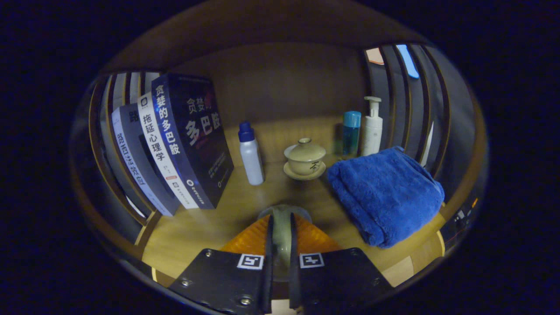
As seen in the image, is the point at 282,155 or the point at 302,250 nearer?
the point at 302,250

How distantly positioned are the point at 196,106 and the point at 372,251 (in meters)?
0.347

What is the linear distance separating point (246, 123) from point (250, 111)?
0.299 ft

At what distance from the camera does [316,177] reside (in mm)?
260

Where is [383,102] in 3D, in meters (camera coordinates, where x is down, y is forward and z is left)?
(-0.169, 0.253, -0.242)

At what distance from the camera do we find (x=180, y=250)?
0.127m

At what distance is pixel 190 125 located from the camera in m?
0.173

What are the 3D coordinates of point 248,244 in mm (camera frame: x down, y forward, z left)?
(65, 83, 24)

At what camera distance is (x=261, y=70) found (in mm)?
248

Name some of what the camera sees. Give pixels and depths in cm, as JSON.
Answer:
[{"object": "blue cap", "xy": [246, 135], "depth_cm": 22.5}, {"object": "lidded tea bowl", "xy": [305, 158], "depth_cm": 24.7}, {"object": "white pump bottle", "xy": [372, 127], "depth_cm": 26.4}, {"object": "teal bottle", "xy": [351, 132], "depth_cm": 26.7}, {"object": "folded blue towel", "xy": [385, 194], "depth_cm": 13.5}]

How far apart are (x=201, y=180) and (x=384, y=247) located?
0.898 feet

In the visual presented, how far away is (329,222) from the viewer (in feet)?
0.569

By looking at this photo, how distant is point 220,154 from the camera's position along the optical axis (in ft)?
0.891

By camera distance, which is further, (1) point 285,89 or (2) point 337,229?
(1) point 285,89

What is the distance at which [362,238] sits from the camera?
0.137 meters

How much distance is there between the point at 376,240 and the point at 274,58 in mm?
411

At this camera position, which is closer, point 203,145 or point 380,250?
point 380,250

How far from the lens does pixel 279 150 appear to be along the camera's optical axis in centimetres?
34.7
